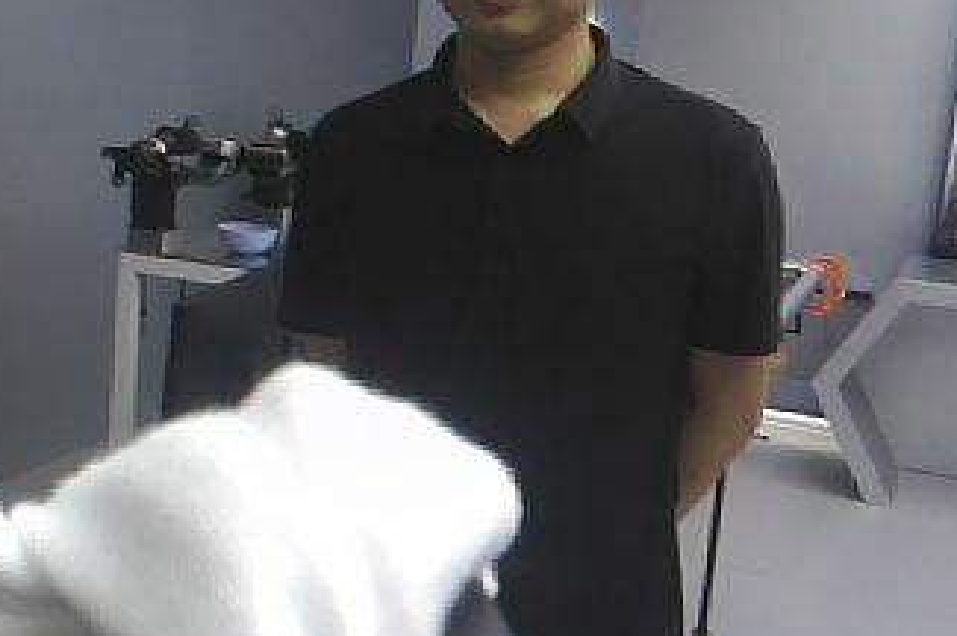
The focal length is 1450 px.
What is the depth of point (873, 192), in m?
5.321
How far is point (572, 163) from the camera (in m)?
1.245
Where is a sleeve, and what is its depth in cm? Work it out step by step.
Pixel: (740, 272)
Opposite edges: (733, 354), (743, 137)
Span in the image = sqrt((743 - 733)^2 + (354 - 137)^2) = 217 px
True span: about 19.0 cm
Distance = focal length * true span / span in the image = 1450 * 19.0 / 217 = 127.0 cm
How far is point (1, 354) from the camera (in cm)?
347.6
